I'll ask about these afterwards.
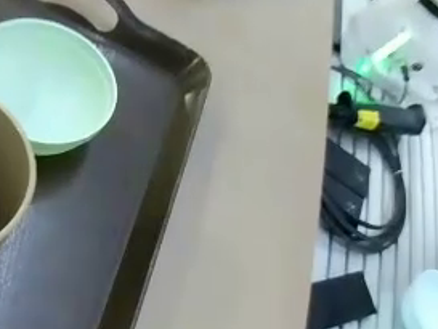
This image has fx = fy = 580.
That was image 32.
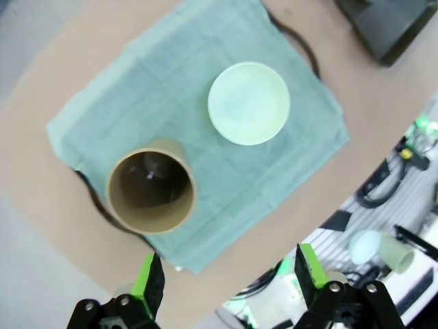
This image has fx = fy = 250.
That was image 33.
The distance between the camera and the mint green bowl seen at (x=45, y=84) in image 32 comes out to 44.5 cm.
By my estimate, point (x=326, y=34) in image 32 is 72.8 cm from the camera.
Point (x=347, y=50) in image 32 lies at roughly 99.4 cm from the camera.
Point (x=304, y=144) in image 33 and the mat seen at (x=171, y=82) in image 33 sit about 23.4 cm from each other.
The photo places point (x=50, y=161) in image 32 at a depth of 44.0 cm.
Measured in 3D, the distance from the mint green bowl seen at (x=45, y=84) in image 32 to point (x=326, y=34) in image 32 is 40.8 cm.
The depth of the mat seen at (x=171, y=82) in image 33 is 35.4 cm.
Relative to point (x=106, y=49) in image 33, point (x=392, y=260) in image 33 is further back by 23.0 cm.
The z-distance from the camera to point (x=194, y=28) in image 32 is 60.5 cm.
